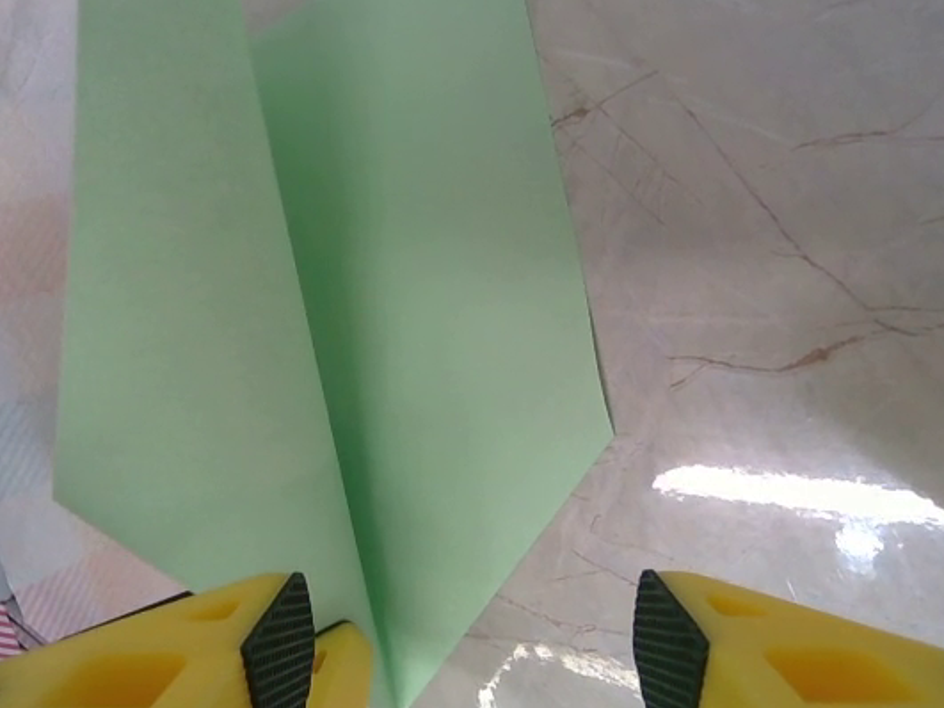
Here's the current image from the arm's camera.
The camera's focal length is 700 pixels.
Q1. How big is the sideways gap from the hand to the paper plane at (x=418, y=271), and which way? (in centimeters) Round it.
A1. 1 centimeter left.

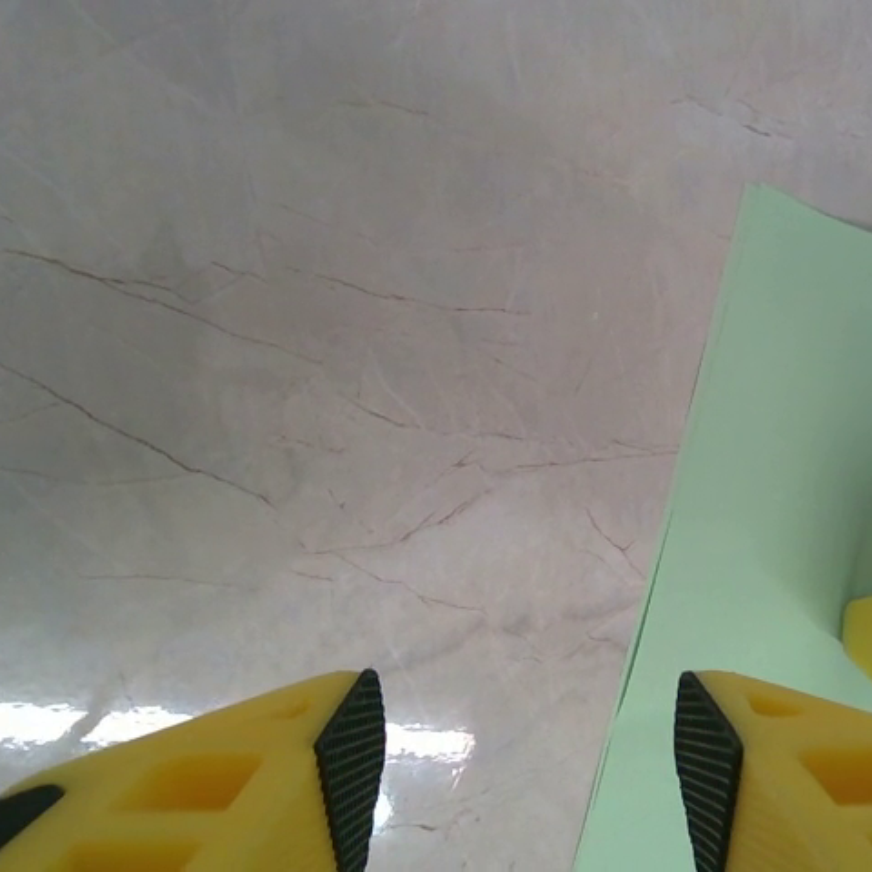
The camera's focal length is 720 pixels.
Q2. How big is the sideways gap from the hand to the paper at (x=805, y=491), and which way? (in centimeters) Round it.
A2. 8 centimeters right.

